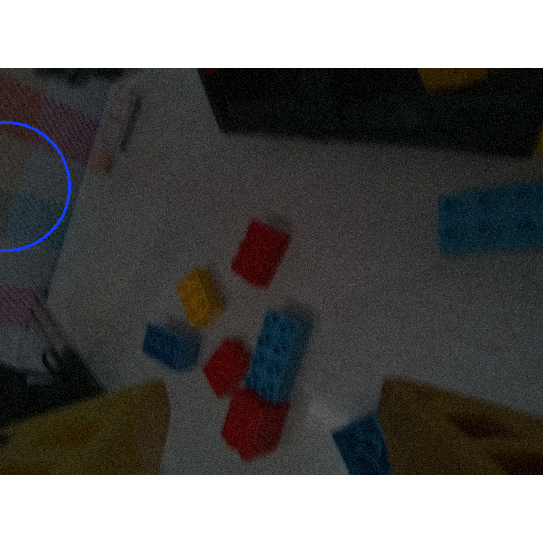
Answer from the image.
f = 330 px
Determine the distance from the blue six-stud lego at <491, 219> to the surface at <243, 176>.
8.6 inches
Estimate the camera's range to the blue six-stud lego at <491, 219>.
6.7 inches
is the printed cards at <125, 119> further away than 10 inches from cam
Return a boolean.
True
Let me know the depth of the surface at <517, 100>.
5.8 inches
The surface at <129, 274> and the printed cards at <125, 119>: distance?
9.1 inches
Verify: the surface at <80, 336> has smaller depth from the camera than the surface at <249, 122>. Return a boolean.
False
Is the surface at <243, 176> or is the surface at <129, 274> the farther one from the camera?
The surface at <129, 274>
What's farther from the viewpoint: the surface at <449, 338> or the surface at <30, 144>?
The surface at <30, 144>
